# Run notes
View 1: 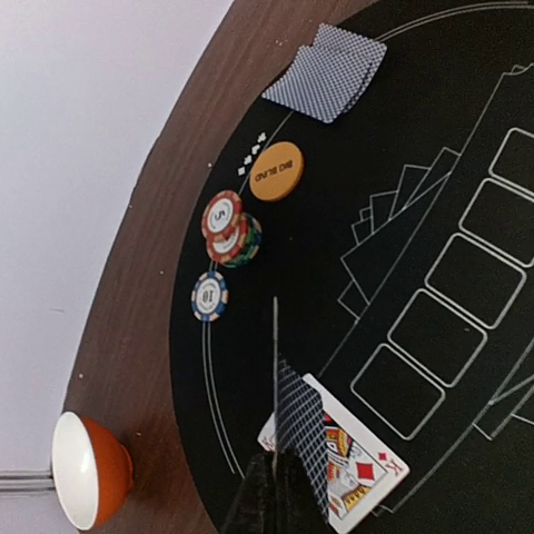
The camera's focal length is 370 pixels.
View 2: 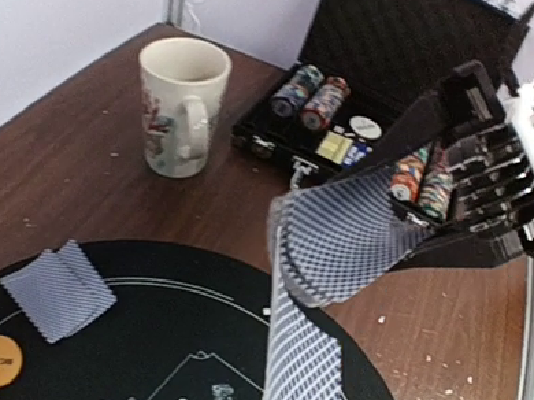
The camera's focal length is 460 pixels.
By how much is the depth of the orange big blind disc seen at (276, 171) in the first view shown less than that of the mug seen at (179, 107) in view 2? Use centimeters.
16.8 centimetres.

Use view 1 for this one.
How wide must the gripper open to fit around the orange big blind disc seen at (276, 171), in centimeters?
Roughly 4.9 centimetres.

